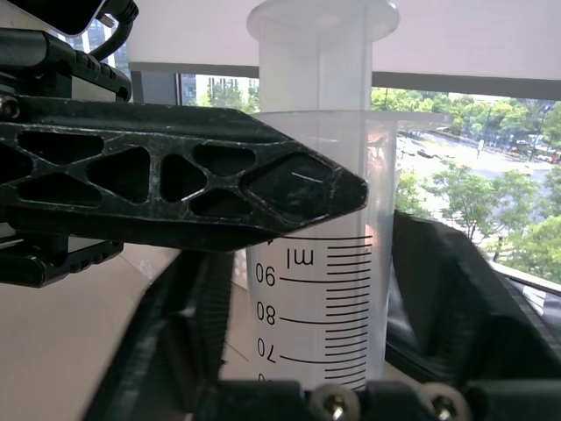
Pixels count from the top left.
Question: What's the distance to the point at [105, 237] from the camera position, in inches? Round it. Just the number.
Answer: 3

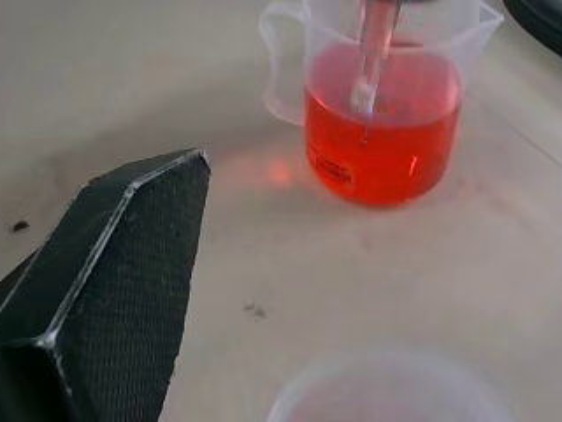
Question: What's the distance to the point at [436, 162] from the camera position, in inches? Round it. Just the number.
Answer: 14

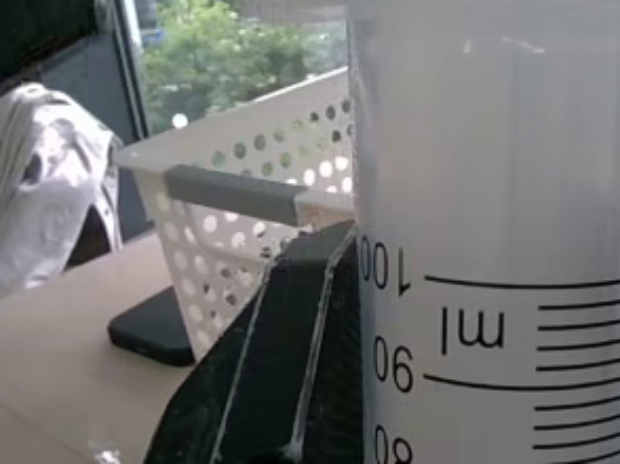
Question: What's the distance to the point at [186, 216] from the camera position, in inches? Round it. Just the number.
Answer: 14

